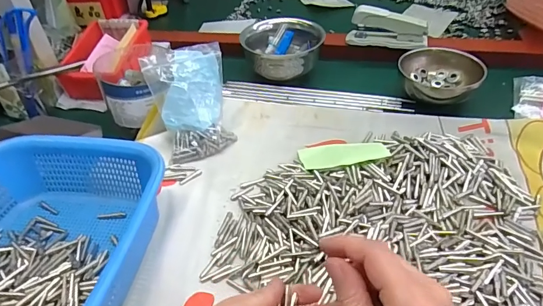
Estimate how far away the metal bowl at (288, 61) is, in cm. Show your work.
Edge pixels: (238, 39), (325, 39)
Physical size ≈ 13.6 cm
Size in the image = 325 - 238 = 87 px
Focal length ≈ 390 px
Depth = focal length × physical size / size in the image = 390 × 13.6 / 87 = 61.0 cm
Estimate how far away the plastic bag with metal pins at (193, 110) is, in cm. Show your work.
Edge pixels: (178, 49), (200, 159)
Physical size ≈ 13.7 cm
Size in the image = √((200 - 178)² + (159 - 49)²) = 112 px
Depth = focal length × physical size / size in the image = 390 × 13.7 / 112 = 47.7 cm
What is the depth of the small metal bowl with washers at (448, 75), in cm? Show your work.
Edge pixels: (399, 71), (487, 71)
Physical size ≈ 12.0 cm
Size in the image = 487 - 399 = 88 px
Depth = focal length × physical size / size in the image = 390 × 12.0 / 88 = 53.2 cm
